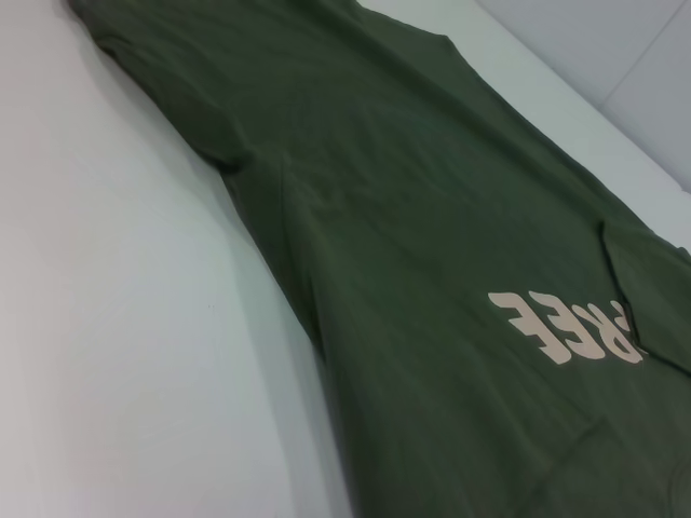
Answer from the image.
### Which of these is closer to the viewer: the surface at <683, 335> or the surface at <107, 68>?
the surface at <107, 68>

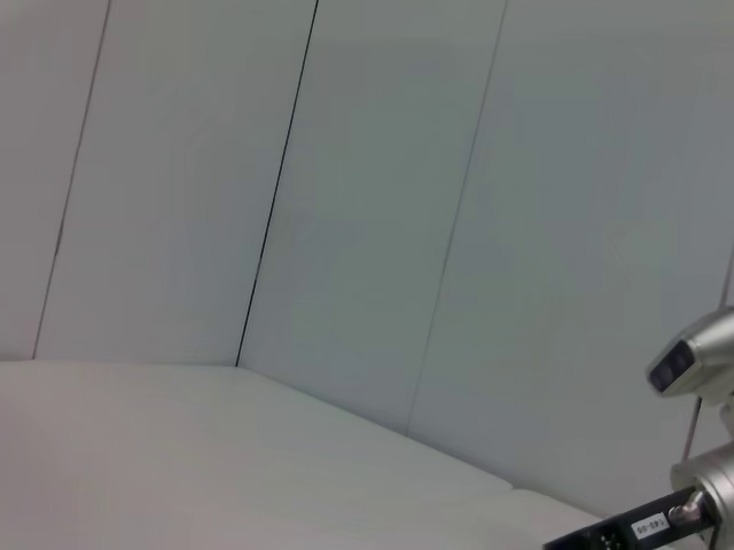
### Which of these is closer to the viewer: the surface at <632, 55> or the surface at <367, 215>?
the surface at <632, 55>

